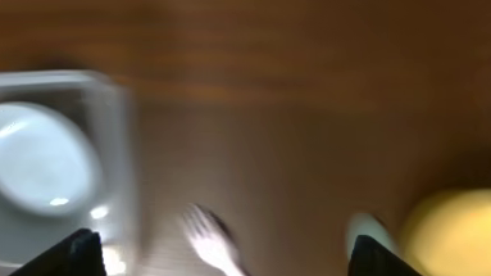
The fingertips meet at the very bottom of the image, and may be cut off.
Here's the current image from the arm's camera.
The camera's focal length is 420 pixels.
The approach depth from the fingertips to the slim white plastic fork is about 8.0in.
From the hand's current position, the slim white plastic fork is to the left.
